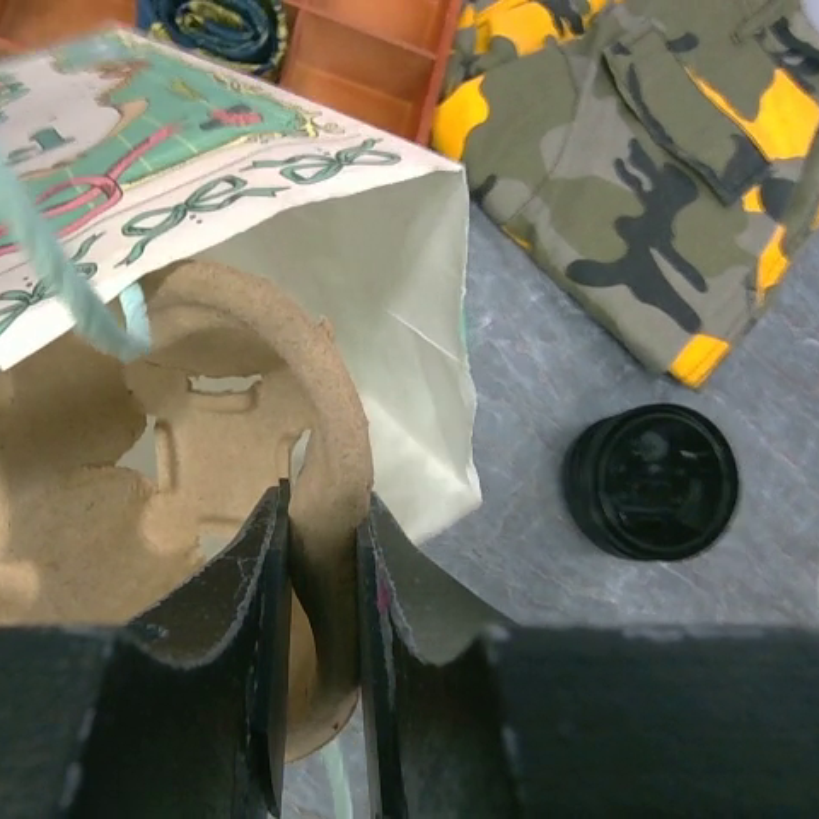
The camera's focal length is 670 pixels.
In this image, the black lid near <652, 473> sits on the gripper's right.
